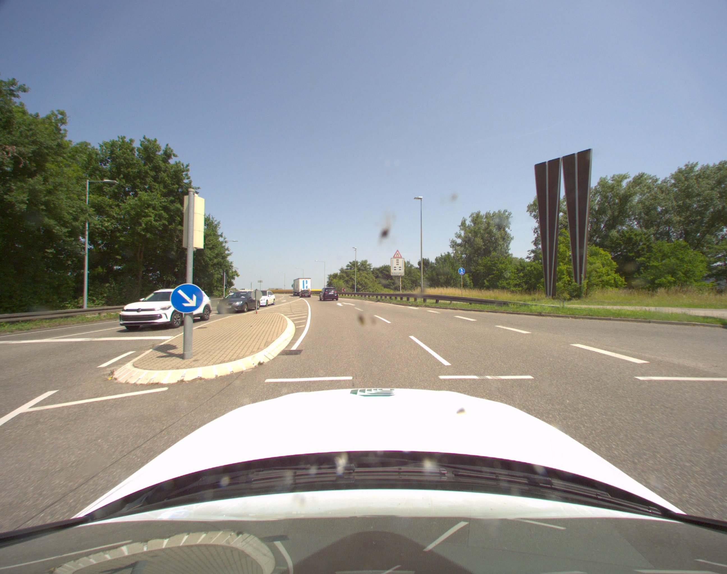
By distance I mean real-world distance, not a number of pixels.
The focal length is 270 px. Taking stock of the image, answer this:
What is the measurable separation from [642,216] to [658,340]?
75.1 metres

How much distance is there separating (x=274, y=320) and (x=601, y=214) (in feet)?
276

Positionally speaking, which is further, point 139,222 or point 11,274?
point 139,222

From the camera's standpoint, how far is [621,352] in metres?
5.53

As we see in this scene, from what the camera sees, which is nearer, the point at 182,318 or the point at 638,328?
the point at 638,328

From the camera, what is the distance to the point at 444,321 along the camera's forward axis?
10640 mm

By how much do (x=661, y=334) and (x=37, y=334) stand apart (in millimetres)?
20954

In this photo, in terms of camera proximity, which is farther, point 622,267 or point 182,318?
point 622,267

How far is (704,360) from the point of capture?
4910 millimetres

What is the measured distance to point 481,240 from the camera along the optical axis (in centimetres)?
7112

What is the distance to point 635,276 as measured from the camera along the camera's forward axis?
49.7 meters

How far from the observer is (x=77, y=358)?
20.4ft

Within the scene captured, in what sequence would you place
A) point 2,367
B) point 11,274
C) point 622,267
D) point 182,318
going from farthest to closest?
point 622,267 → point 11,274 → point 182,318 → point 2,367

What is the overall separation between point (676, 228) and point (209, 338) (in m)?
79.5

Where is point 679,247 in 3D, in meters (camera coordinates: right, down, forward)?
(47.42, -5.78, 41.48)

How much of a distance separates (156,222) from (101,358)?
17.6 meters

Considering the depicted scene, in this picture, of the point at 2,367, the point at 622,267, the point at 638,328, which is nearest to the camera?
the point at 2,367

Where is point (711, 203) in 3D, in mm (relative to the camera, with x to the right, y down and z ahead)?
(64658, -15191, 51282)

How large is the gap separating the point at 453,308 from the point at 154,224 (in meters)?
21.5

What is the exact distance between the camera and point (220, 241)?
28.5 meters

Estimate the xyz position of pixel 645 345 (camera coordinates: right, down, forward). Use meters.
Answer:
(6.19, 1.34, 6.08)

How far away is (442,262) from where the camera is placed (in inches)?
2706

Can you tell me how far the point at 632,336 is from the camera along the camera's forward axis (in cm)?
706
